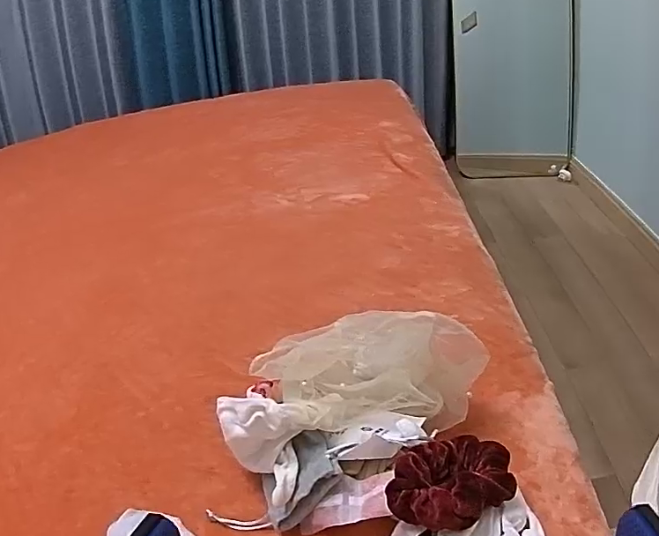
- distance from camera to the point at (547, 23) (mm): 1839
- the dark red velvet scrunchie at (451, 480)–the drawstring at (242, 524) distance (mm): 160
- range to the orange plush bedspread at (41, 330) (mm): 622
